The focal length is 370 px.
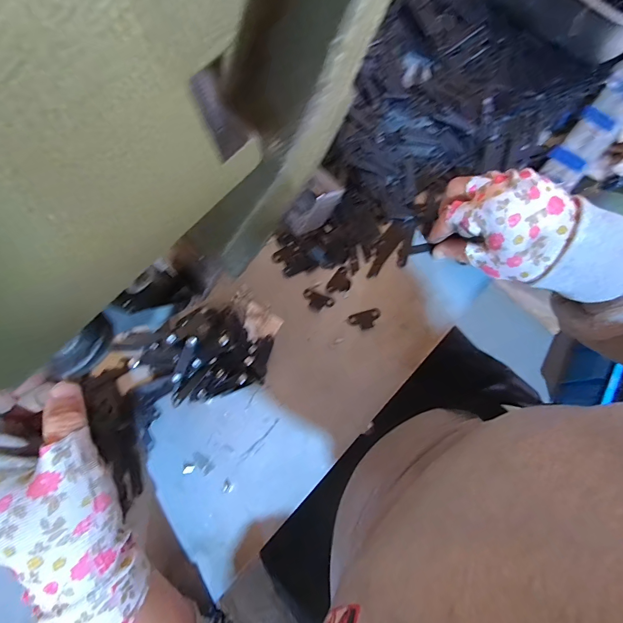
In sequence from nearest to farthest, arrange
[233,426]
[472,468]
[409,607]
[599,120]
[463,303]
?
[409,607]
[472,468]
[233,426]
[599,120]
[463,303]

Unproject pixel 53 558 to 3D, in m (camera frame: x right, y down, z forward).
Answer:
(-0.133, 0.127, 0.191)

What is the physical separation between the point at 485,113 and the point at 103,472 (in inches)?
16.98

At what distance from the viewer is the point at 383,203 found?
349 millimetres

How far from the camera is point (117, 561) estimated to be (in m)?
0.214

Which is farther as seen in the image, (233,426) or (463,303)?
(463,303)

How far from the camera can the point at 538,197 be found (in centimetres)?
25.6

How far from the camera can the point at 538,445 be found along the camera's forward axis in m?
0.262

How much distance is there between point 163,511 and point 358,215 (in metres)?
0.304

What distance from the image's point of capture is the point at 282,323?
0.331m

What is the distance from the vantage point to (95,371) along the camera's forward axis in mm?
324

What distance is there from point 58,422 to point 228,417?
0.437 feet

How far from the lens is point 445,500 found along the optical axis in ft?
0.920

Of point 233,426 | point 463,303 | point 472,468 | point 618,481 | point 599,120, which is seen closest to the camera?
point 618,481

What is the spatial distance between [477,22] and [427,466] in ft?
1.469

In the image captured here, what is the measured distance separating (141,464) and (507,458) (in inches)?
11.31

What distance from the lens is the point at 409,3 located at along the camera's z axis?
38.3 cm

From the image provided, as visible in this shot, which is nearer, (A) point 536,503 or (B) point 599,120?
(A) point 536,503

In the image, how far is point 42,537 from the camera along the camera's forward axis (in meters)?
0.188

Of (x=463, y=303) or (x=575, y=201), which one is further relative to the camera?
(x=463, y=303)

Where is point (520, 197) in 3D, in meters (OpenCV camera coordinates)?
(0.146, -0.080, 0.256)

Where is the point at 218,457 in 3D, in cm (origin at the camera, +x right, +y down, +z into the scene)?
(-7.8, 12.1, 30.9)

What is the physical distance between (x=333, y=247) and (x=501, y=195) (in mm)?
143
